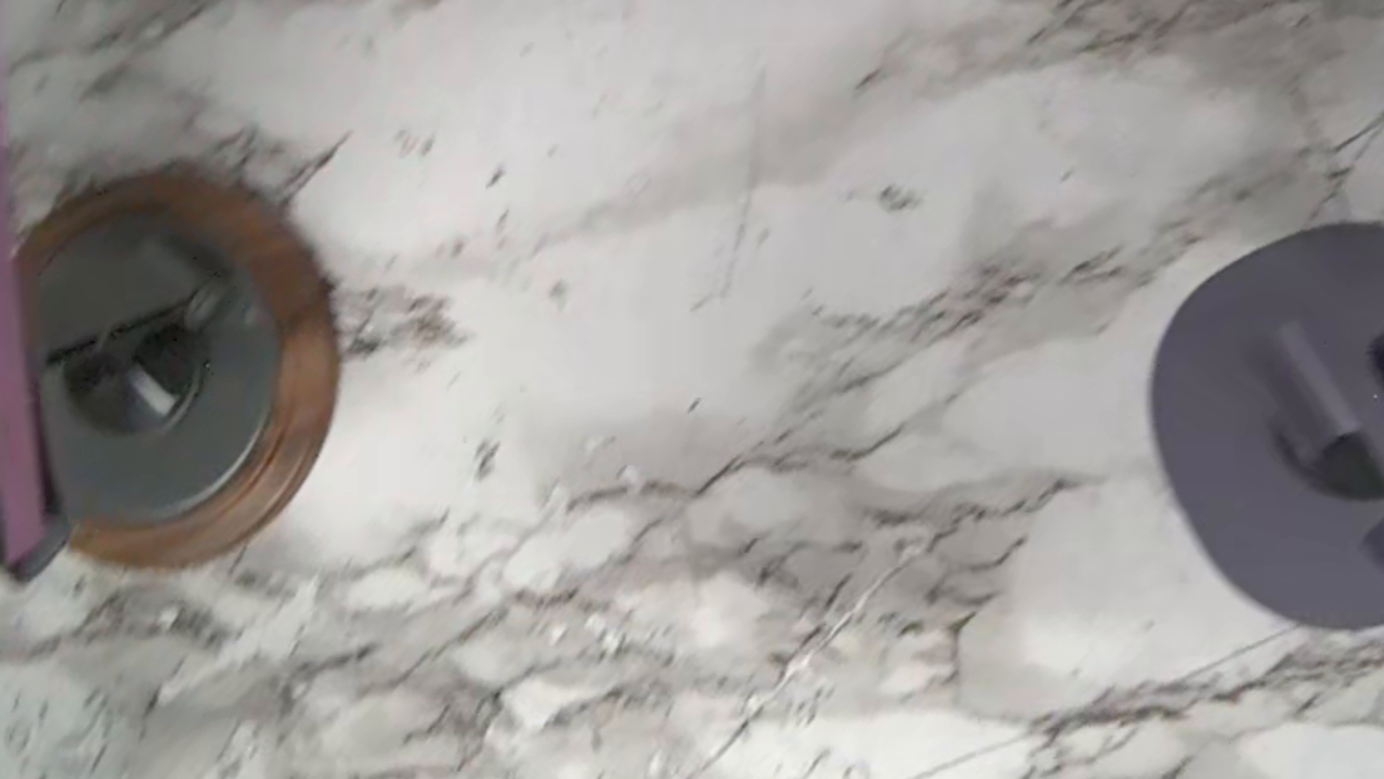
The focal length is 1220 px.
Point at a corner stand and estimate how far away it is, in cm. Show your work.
Position in the image: (177, 298)
Edges: (158, 171), (213, 558)
Size in pixels = sqrt((213 - 158)^2 + (558 - 171)^2) = 391 px
True size ≈ 9.3 cm
Distance = focal length * true size / size in pixels = 1220 * 9.3 / 391 = 29.0 cm
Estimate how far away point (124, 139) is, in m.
0.325
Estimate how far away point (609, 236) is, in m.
0.307
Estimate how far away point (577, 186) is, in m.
0.309
